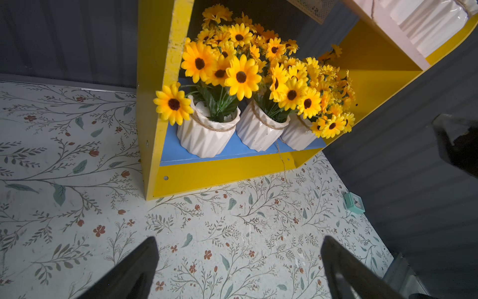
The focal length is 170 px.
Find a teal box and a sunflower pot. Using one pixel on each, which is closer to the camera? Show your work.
Teal box: pixel (354, 203), depth ≈ 63.4 cm
Sunflower pot: pixel (259, 131), depth ≈ 32.3 cm
Depths: 32.3 < 63.4
Closer: sunflower pot
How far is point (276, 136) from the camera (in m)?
0.338
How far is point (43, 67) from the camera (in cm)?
38.5
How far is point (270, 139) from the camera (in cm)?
33.9
